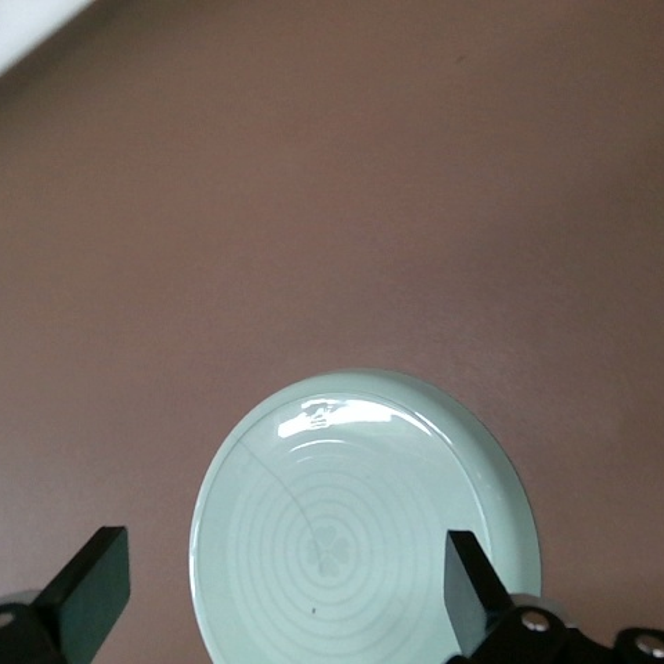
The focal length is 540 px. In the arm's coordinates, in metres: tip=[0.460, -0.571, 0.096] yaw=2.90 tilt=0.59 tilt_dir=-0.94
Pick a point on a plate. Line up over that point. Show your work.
Plate: at (336, 487)
Going straight down, the gripper lands at: (386, 523)
Error right in the image ≈ -0.023 m
Error up in the image ≈ 0.016 m
Image right, in the arm's axes = (cos(yaw), sin(yaw)) = (cos(2.90), sin(2.90)) = (-0.971, 0.239)
Image up, in the arm's axes = (-sin(yaw), cos(yaw)) = (-0.239, -0.971)
Move = error right × image right + error up × image up = -0.023 × (-0.971, 0.239) + 0.016 × (-0.239, -0.971) = (0.019, -0.021) m
Goal = tip + move = (0.460, -0.571) + (0.019, -0.021) = (0.479, -0.592) m
Distance to move = √(0.019² + (-0.021)²) = 0.028 m
Lined up before the move (within 0.02 m)? 0.028 ≥ 0.02, so no
